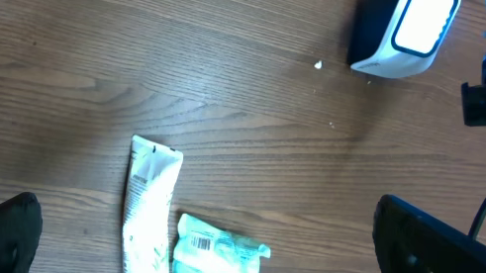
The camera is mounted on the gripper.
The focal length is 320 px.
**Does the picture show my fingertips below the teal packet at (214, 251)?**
Nope.

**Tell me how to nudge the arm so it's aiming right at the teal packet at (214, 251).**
Needs 1.2cm to the right and 23.9cm down to point at the teal packet at (214, 251).

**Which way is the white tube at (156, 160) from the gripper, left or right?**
Left, judging by the image.

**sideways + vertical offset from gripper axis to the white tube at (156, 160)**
The alignment correction needed for the white tube at (156, 160) in the gripper's frame is 4.9cm to the left and 13.4cm down.

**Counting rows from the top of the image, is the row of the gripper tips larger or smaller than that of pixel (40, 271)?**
The row number is smaller for the gripper tips.

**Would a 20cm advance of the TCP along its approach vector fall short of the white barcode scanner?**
Yep.

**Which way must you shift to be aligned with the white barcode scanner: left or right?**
right

